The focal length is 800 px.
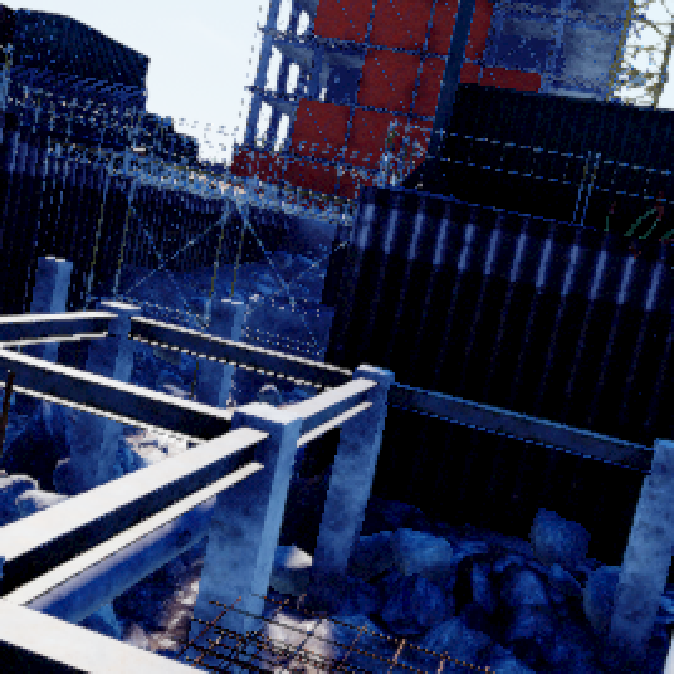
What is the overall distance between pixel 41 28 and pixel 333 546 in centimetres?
2748

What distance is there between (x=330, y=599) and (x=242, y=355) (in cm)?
454

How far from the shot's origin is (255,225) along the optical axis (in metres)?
41.9

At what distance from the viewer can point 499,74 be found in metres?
51.6

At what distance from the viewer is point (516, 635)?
43.2ft

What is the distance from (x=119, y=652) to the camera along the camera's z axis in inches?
157

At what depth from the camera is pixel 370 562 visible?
14270mm

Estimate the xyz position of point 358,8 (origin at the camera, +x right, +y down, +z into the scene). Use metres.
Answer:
(1.54, -21.96, 54.03)

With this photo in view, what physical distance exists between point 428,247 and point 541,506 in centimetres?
544

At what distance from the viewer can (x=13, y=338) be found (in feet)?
40.7

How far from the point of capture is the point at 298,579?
1431 cm

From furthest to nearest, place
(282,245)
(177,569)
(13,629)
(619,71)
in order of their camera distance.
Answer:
(282,245) → (619,71) → (177,569) → (13,629)

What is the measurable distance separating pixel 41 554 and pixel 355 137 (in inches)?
2031

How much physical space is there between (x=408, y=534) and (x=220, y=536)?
19.5 feet

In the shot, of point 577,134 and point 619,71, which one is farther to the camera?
point 619,71

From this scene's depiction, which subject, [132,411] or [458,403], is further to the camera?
[458,403]

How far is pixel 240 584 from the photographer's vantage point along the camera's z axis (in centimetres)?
889

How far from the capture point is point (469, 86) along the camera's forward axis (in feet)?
55.4

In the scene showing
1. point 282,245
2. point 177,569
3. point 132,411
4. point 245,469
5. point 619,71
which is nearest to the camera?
point 245,469

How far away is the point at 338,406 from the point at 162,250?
2296 cm

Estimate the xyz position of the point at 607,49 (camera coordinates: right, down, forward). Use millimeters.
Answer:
(18852, -19974, 55353)

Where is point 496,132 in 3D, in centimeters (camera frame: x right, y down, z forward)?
(336, -427, 1668)

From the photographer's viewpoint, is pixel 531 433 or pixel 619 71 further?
pixel 619 71
